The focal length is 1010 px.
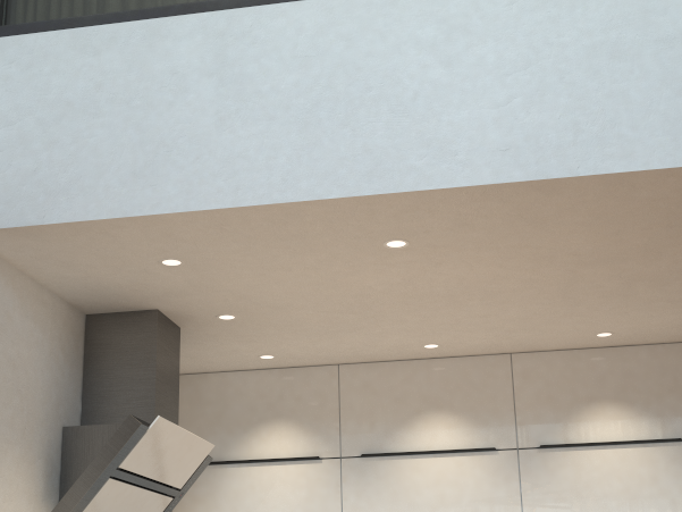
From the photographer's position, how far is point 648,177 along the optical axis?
9.78 feet

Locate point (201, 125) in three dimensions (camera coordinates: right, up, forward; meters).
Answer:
(-0.44, 0.41, 3.23)

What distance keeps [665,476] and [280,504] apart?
72.0 inches

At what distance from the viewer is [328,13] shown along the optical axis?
3.29 metres

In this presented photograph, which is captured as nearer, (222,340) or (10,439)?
(10,439)

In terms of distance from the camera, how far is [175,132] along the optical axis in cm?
324

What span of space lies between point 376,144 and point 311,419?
2217 mm

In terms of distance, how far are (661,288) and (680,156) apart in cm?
119

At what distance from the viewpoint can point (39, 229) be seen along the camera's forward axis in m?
3.25

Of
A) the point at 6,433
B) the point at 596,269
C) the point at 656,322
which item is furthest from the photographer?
the point at 656,322

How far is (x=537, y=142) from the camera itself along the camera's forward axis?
3.02m

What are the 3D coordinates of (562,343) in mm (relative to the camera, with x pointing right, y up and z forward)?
(1054, -417, 4773)

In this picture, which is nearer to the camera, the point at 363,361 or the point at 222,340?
the point at 222,340

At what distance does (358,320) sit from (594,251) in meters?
1.15

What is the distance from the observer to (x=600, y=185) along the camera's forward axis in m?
3.03

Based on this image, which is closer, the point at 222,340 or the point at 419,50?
the point at 419,50

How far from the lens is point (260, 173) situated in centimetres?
314

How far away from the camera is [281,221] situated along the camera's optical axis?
10.6 ft

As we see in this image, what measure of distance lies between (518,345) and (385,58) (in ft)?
6.68

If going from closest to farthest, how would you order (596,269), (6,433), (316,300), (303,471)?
1. (6,433)
2. (596,269)
3. (316,300)
4. (303,471)

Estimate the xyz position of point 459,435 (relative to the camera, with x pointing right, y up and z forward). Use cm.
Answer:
(57, -87, 483)

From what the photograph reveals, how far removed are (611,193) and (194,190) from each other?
128 centimetres

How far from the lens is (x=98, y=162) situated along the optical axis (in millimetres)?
3252
